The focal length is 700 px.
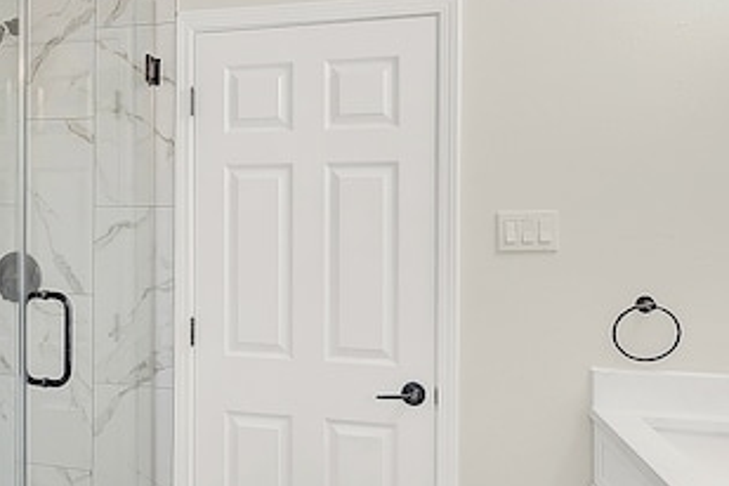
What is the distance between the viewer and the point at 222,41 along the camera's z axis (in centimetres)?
220

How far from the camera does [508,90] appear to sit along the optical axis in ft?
6.99

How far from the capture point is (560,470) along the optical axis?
212 cm

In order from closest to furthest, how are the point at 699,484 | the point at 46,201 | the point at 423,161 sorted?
the point at 699,484 → the point at 46,201 → the point at 423,161

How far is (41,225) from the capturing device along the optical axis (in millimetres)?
1788

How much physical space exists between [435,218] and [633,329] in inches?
24.2

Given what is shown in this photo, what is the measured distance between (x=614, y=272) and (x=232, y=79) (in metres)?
1.26

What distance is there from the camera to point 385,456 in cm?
216

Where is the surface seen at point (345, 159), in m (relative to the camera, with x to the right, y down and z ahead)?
(-0.07, -0.25, 2.15)

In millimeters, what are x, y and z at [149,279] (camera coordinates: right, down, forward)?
(-717, 122, 2229)

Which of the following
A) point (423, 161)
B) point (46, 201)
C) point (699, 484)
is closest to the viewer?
point (699, 484)

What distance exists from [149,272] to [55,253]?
42cm

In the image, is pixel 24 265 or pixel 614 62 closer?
pixel 24 265

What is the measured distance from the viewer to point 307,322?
7.13 feet

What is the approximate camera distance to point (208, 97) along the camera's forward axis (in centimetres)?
221

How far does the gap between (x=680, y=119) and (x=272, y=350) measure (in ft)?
4.33

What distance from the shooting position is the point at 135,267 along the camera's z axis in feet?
7.20

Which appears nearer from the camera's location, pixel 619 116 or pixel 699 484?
pixel 699 484

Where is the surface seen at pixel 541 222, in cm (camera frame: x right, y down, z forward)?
(48, -5, 211)

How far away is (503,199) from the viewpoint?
6.98 ft

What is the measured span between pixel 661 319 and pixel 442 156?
74 centimetres

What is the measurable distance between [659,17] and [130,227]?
1642mm

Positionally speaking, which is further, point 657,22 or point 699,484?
point 657,22
